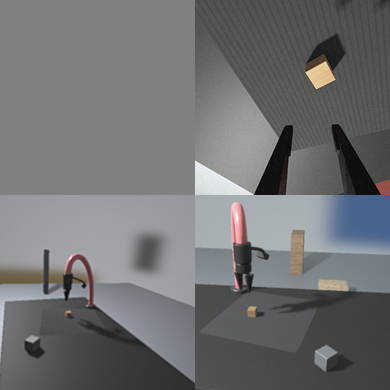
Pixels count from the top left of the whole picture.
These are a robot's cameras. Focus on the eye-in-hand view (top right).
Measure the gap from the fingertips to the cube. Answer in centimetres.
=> I'd put it at 8.6 cm.
